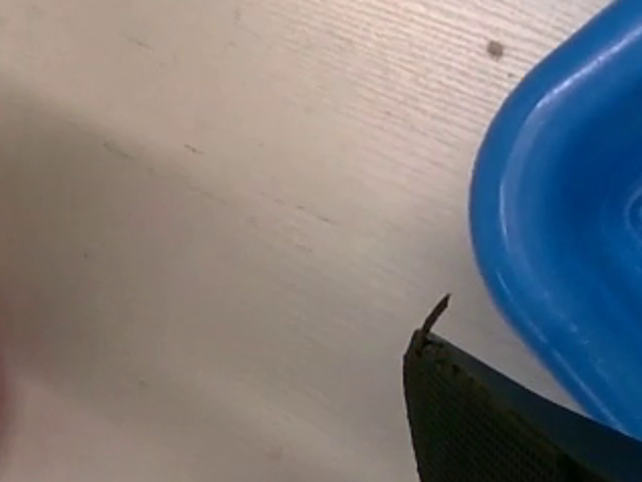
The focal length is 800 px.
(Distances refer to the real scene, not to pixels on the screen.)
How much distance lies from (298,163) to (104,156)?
0.09 m

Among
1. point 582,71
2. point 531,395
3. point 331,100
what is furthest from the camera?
point 331,100

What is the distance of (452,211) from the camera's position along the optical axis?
1.017ft

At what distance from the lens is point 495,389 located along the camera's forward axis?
11.5 centimetres

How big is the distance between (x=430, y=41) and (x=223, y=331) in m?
0.14

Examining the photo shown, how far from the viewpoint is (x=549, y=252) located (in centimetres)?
18.8

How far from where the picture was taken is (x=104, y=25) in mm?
333

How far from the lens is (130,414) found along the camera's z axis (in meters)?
0.34

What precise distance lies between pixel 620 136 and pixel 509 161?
0.05m

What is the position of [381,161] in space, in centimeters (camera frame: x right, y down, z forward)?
(2.3, -3.1, 31.4)

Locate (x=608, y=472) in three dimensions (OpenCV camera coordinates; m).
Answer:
(0.029, 0.024, 0.086)

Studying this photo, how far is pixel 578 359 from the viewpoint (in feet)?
0.61

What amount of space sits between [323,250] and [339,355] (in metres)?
0.04

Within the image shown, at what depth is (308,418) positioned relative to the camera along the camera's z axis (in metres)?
0.32

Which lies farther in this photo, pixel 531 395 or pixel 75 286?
pixel 75 286

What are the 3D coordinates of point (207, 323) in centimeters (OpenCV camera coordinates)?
(-4.8, 3.4, 33.0)

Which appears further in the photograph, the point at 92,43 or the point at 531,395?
the point at 92,43

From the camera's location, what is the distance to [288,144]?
12.62 inches

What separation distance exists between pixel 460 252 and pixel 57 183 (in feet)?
0.57

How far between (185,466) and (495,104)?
19.3cm

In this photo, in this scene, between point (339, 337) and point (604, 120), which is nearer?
point (604, 120)

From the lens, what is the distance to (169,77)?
0.33 m

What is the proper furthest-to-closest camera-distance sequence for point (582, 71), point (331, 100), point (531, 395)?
point (331, 100)
point (582, 71)
point (531, 395)
